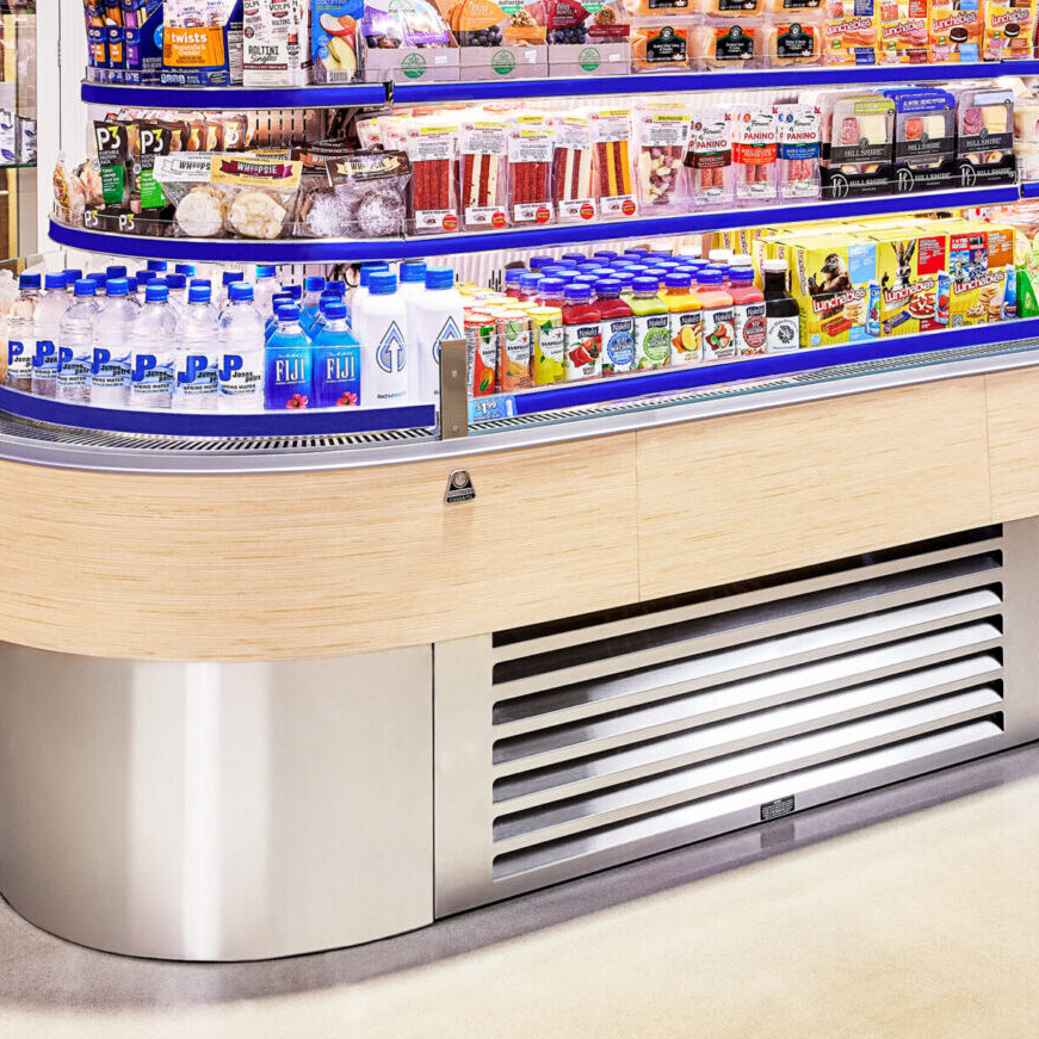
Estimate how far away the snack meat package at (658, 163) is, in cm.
338.3
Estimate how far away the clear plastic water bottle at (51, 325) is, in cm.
307.3
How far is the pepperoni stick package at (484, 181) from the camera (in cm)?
313.9
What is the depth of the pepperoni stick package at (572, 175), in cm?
326.0
